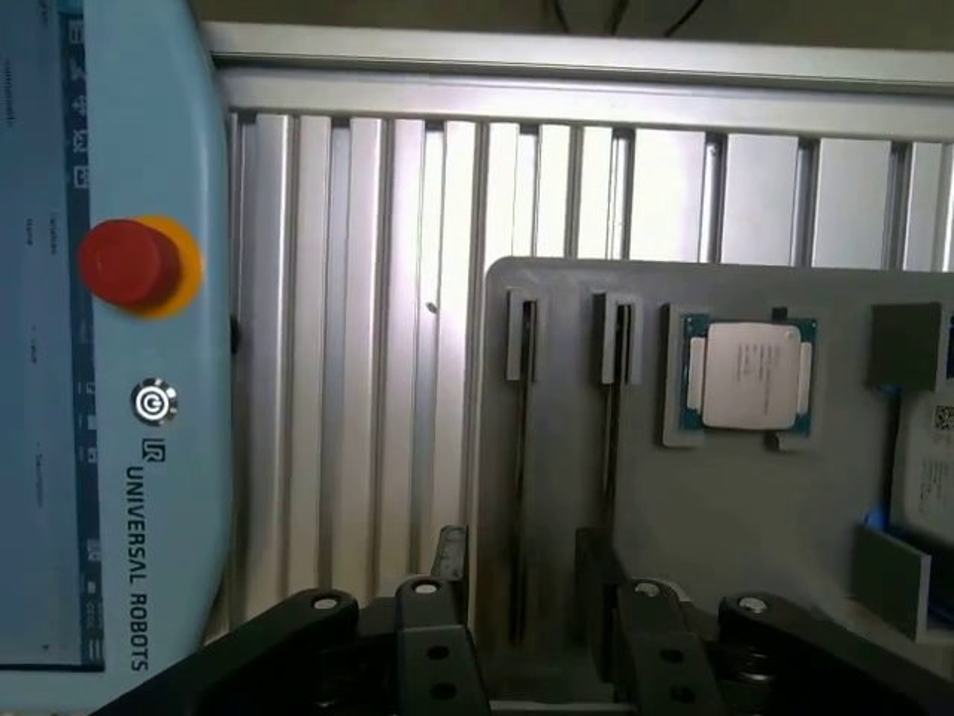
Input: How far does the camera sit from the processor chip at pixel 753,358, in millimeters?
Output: 232 mm
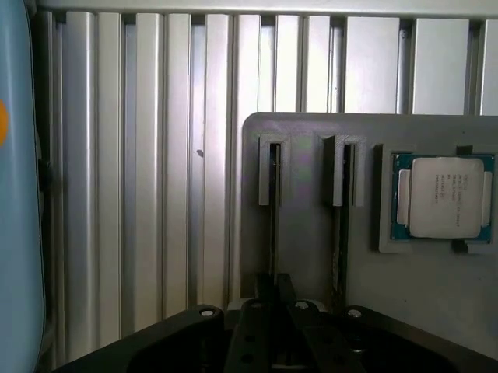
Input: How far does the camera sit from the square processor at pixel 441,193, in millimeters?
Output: 156 mm
